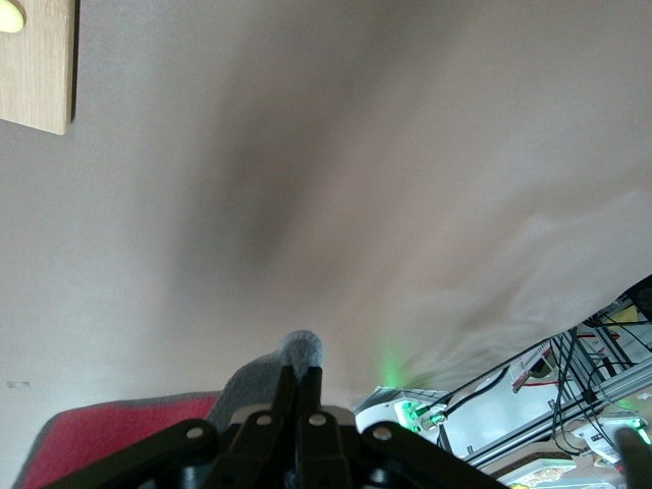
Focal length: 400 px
* **the cloth at [302, 351] vs the point at [289, 306] nearer camera:** the cloth at [302, 351]
* **the cloth at [302, 351] to the point at [289, 306] dist:** 436 mm
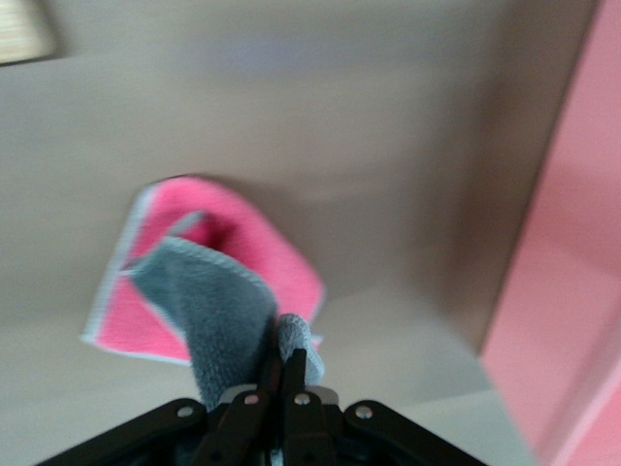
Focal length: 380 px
* **the point at [577, 86] vs the cloth at [209, 291] nearer camera:** the cloth at [209, 291]
* **the cloth at [209, 291] to the point at [256, 213] dist:** 82 mm
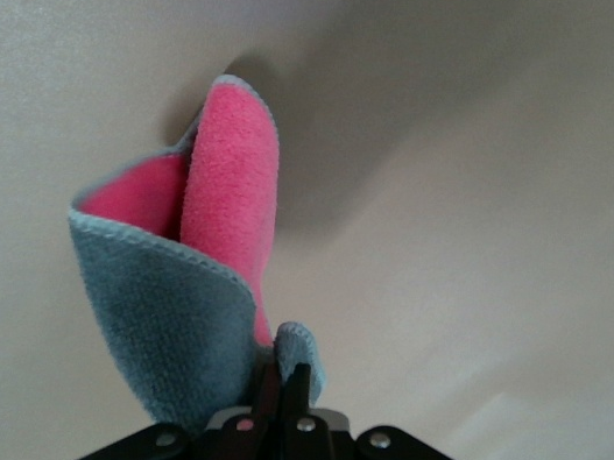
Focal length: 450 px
* **the point at [46, 162] vs the cloth at [177, 283] nearer camera:** the cloth at [177, 283]
* **the point at [355, 344] to the cloth at [177, 283] dist:** 233 mm
